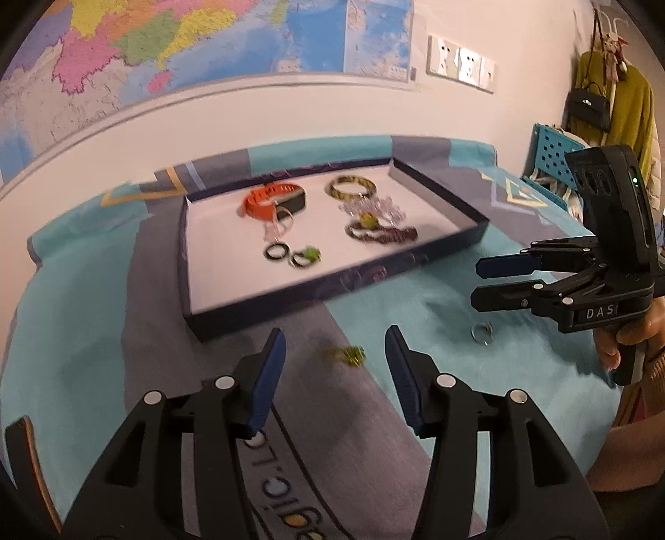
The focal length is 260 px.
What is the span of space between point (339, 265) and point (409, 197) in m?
0.167

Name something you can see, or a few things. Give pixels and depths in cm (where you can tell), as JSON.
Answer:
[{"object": "green ring", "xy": [347, 355]}, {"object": "clear bead bracelet", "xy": [374, 207]}, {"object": "dark red bead bracelet", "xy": [382, 235]}, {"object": "orange watch", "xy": [272, 200]}, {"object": "map", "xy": [208, 42]}, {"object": "dark blue tray", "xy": [333, 287], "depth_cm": 18.2}]

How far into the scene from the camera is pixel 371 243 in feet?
0.804

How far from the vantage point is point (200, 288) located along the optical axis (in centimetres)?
19.1

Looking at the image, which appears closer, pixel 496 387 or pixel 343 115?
pixel 496 387

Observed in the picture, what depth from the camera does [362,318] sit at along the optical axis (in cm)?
18.3

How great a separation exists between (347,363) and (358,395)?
0.023 meters

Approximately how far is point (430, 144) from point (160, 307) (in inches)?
20.91

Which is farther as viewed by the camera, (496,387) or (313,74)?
(313,74)

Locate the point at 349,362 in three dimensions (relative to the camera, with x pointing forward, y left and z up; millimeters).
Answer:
(157, -10, -61)

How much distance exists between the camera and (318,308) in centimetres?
18.9

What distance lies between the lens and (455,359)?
15.8cm

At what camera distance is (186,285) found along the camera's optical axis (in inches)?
6.57

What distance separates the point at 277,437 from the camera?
0.386 ft

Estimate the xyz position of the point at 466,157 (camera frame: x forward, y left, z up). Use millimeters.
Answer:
(514, -320, 267)

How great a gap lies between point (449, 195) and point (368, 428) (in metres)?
0.272

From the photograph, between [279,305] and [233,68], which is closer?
[279,305]

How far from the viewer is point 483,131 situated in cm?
51.6
